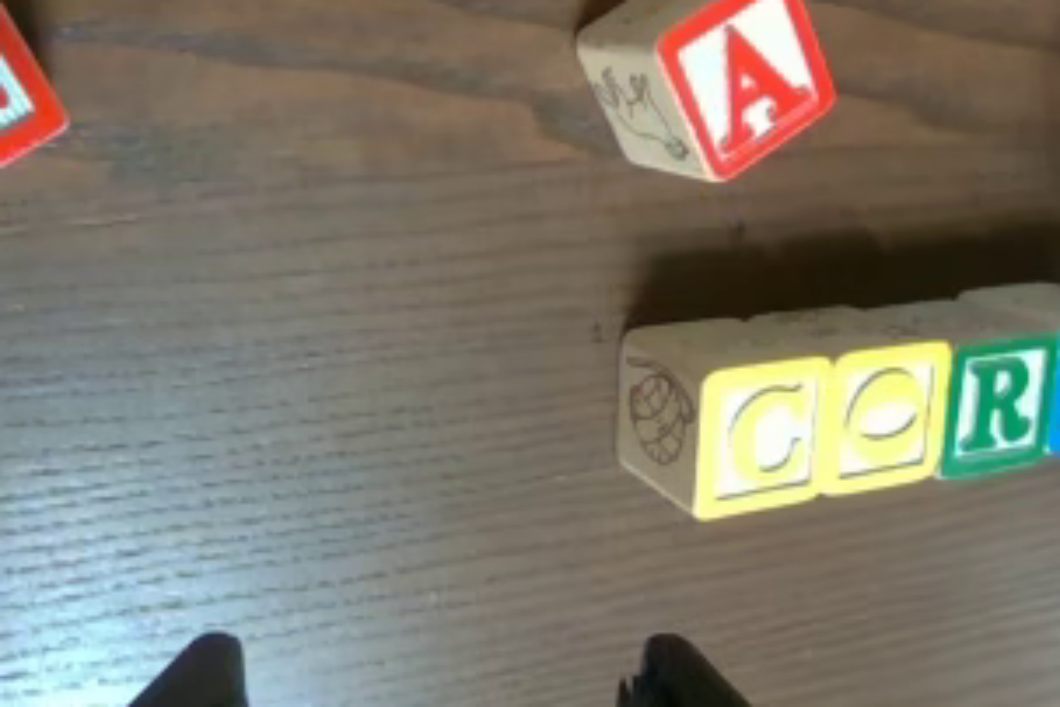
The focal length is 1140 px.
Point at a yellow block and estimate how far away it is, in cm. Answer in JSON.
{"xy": [890, 383], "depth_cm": 22.5}
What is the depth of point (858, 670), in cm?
28.4
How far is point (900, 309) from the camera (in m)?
0.252
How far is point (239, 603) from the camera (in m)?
0.218
